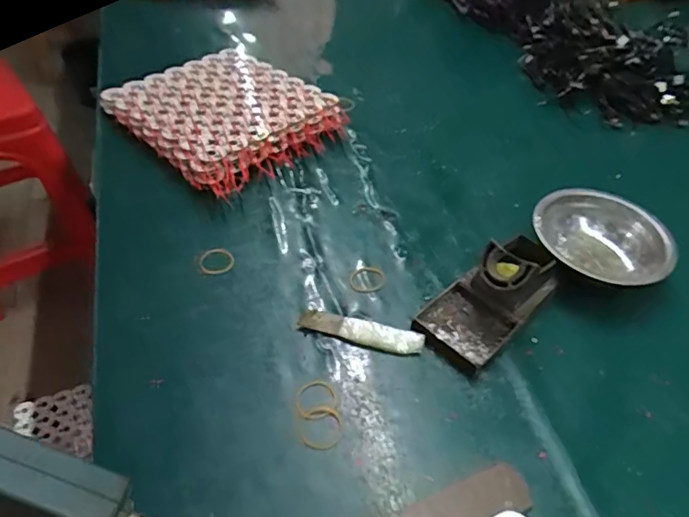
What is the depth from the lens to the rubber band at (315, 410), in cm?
40.8
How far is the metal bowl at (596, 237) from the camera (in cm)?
53.1
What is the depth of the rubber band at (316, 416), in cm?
39.3
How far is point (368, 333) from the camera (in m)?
0.445
